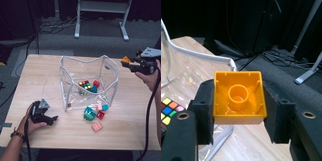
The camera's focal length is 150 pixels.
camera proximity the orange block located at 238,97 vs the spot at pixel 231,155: orange block located at 238,97
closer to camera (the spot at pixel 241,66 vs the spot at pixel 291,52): spot at pixel 241,66
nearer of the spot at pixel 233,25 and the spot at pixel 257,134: spot at pixel 257,134
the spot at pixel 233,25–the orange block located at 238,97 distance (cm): 167
